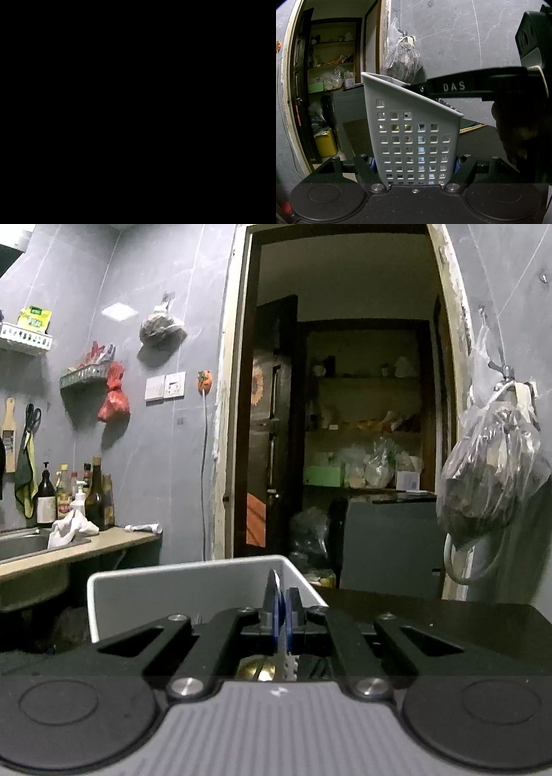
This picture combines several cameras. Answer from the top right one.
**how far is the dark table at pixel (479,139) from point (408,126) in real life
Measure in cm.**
It's about 33.5 cm.

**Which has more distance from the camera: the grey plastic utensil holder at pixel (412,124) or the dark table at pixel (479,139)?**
It would be the dark table.

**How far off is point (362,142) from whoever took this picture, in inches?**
I'd say 14.3 in.

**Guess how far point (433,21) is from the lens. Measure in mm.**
Approximately 578 mm.

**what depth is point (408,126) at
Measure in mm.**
99 mm.

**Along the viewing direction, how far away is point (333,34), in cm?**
Roughly 142.8 cm.

